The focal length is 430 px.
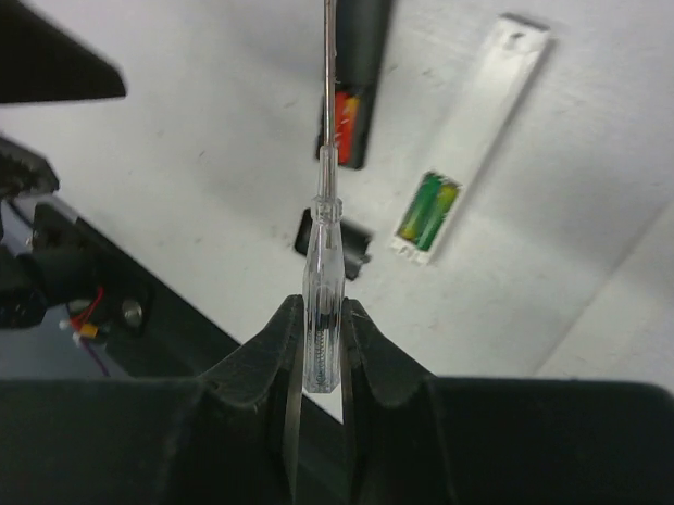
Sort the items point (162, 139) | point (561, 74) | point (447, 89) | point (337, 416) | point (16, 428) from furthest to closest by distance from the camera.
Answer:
point (162, 139)
point (337, 416)
point (447, 89)
point (561, 74)
point (16, 428)

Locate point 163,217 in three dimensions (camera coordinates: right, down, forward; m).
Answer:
(-0.168, -0.034, 0.411)

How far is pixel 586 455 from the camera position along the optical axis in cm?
3.1

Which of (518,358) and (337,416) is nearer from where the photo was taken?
(518,358)

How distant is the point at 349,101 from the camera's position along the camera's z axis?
11.31 inches

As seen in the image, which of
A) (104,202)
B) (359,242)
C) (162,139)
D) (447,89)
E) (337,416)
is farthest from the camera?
(104,202)

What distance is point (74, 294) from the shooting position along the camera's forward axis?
442mm

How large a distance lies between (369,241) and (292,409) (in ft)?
0.764

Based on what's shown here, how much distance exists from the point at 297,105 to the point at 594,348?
0.257 metres

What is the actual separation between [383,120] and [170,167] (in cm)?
21.3

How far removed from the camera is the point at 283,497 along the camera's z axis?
76mm

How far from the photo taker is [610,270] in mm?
248

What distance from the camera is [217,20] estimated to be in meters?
0.335

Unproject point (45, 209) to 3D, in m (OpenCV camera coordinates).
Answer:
(-0.341, -0.051, 0.490)

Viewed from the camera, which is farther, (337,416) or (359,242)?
(337,416)

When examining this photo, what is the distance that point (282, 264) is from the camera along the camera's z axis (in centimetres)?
35.6

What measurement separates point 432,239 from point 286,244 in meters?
0.129

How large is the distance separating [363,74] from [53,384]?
0.278 metres

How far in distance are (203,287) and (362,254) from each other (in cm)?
17.4

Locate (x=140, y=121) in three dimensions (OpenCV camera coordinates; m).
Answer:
(-0.185, -0.124, 0.399)

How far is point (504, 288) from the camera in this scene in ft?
0.909

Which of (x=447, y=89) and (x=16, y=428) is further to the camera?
(x=447, y=89)

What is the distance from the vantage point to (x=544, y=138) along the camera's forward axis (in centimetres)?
24.9
